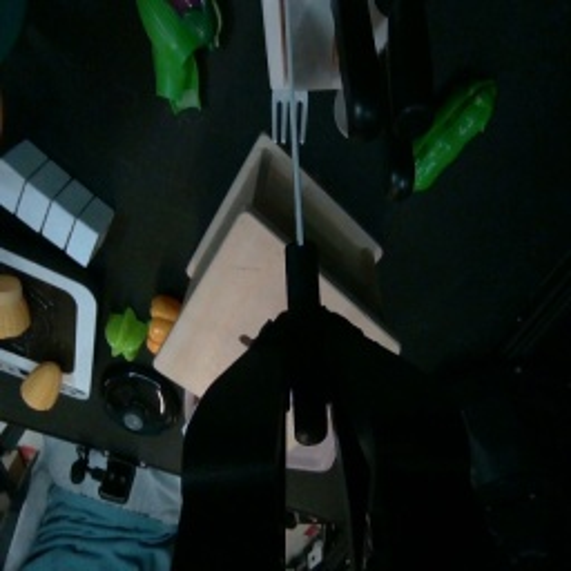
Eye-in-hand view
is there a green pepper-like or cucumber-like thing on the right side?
yes, there is
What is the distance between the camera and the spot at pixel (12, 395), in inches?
19.8 inches
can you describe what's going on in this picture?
a black gripper is holding a long utensil with a dark handle and a thin metal shaft. around it are a light wooden container, some toy-like vegetables and fruit, a row of white blocks and a white toaster-oven-looking thing. there's a bin or box with teal cloth in the bottom left corner.
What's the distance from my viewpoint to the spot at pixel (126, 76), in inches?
11.3 inches
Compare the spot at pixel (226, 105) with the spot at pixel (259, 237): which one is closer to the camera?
the spot at pixel (259, 237)
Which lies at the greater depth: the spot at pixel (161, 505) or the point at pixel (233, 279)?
the spot at pixel (161, 505)
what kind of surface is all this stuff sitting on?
it's all on a dark, nearly black tabletop.
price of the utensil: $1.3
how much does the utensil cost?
$1.3
